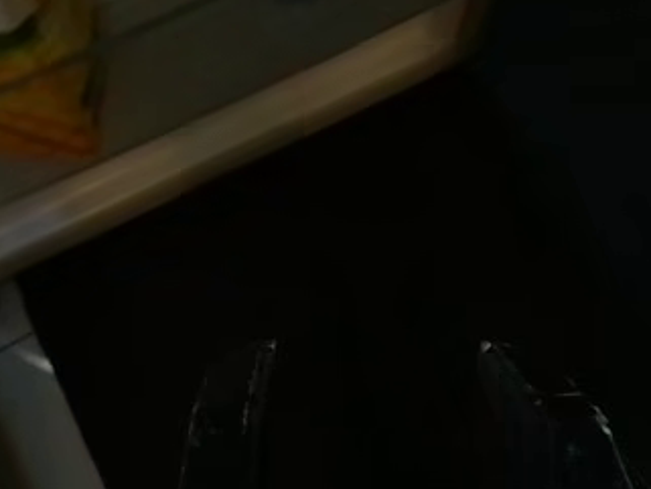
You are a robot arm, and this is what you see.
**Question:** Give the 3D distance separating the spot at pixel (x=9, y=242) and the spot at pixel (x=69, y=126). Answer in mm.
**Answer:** 271 mm.

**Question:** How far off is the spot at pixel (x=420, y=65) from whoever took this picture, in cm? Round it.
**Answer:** 67 cm.

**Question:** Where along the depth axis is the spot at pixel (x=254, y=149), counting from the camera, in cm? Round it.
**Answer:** 64 cm.

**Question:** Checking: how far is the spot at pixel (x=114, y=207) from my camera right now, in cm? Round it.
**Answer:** 63 cm.

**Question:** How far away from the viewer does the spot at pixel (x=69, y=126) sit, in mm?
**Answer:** 379 mm.

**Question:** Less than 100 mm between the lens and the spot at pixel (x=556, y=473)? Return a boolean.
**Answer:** True

